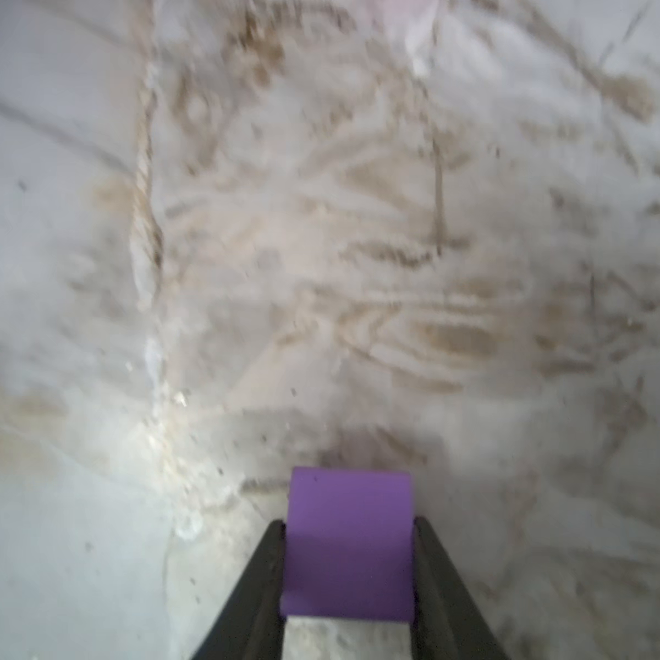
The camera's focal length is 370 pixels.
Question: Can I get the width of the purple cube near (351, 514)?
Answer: approx. 2.8 cm

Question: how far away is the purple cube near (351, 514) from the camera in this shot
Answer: approx. 8.4 cm

